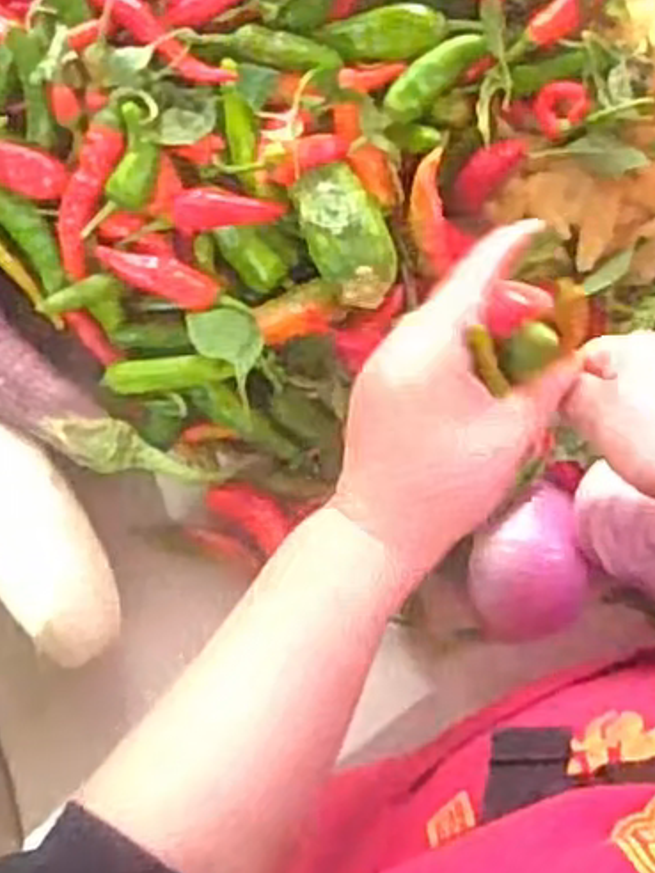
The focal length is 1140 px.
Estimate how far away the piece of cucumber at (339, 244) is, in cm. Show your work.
Edges: (320, 167), (375, 308)
Real span ≈ 7.6 cm
Apparent span = √((375 − 320)² + (308 − 167)²) = 151 px
Distance from the camera = focal length × real span / apparent span = 1140 × 7.6 / 151 = 57.4 cm
